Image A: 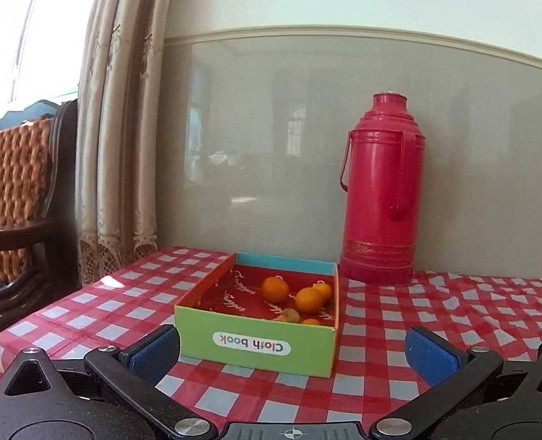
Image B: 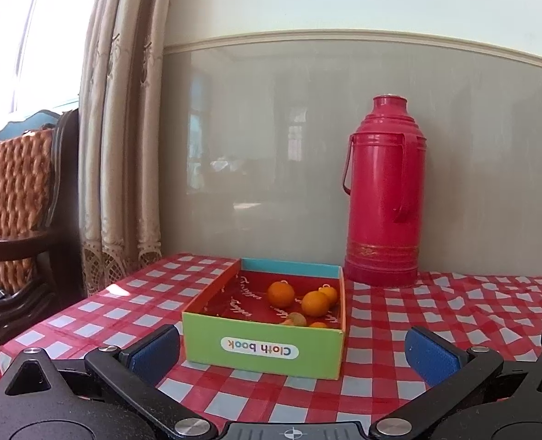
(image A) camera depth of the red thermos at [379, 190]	23.3 inches
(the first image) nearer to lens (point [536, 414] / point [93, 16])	point [536, 414]
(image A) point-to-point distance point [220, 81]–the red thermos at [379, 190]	19.0 inches
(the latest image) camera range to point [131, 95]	29.8 inches
